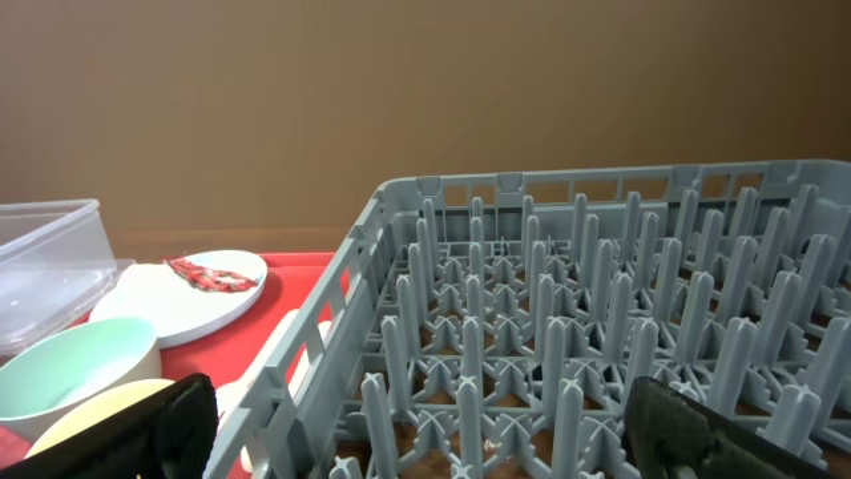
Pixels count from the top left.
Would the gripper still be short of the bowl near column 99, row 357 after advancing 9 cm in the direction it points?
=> yep
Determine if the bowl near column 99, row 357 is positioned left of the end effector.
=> yep
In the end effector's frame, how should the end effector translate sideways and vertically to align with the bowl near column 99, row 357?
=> left by 29.3 cm, then down by 18.7 cm
